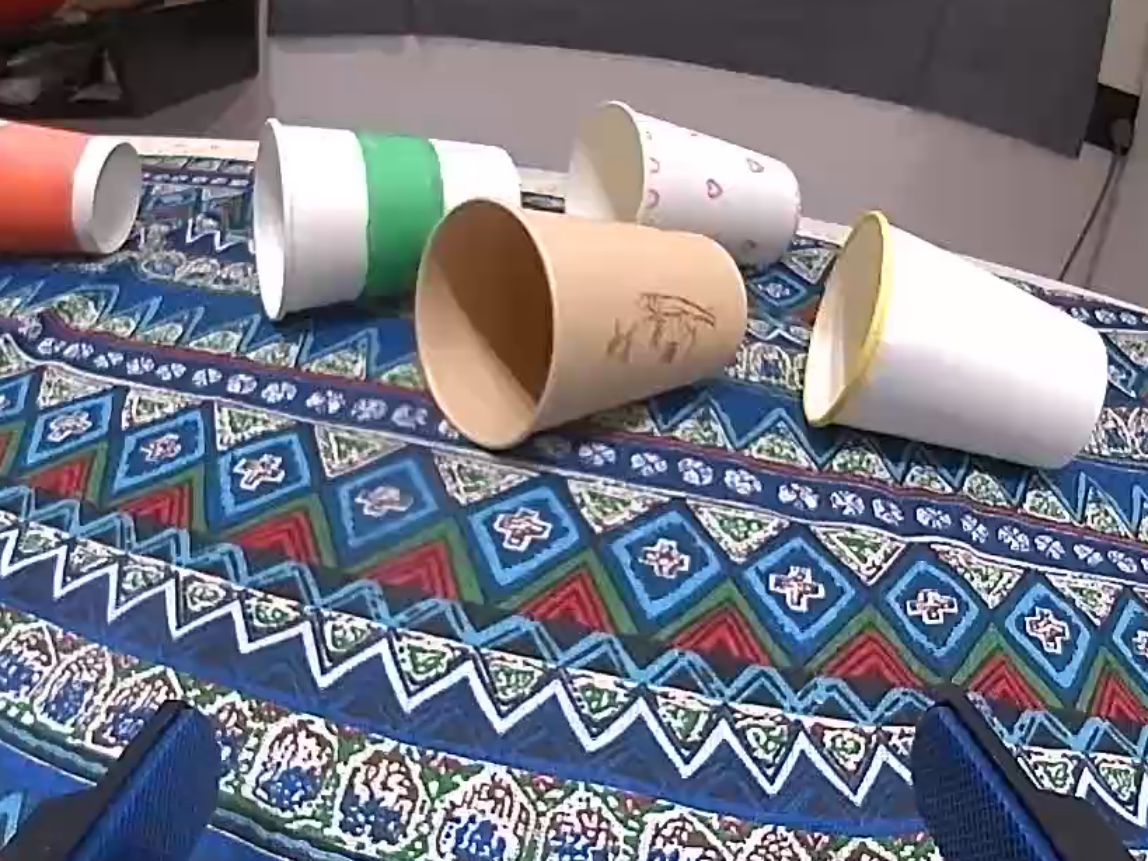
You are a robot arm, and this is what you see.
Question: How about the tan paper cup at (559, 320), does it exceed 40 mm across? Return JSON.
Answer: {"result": true}

